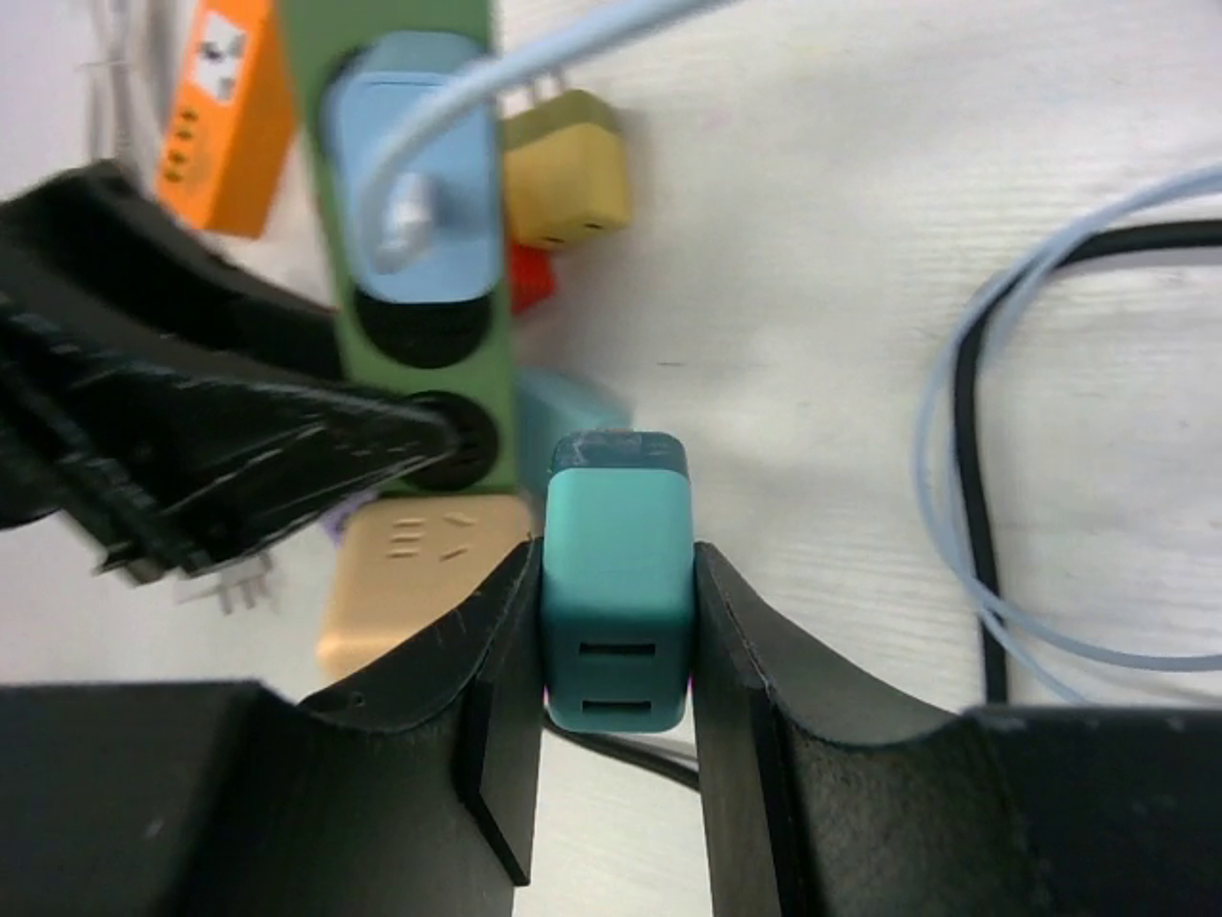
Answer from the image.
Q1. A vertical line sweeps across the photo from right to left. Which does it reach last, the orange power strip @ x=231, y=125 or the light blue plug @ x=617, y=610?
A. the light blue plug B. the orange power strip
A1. B

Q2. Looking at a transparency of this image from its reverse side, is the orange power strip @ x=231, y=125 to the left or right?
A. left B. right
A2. B

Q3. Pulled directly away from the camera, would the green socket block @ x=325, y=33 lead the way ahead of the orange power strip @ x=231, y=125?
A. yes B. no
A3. B

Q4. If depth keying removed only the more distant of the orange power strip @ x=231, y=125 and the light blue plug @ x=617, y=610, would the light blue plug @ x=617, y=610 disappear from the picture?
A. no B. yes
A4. A

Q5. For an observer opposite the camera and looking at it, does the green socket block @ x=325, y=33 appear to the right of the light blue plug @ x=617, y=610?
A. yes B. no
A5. A

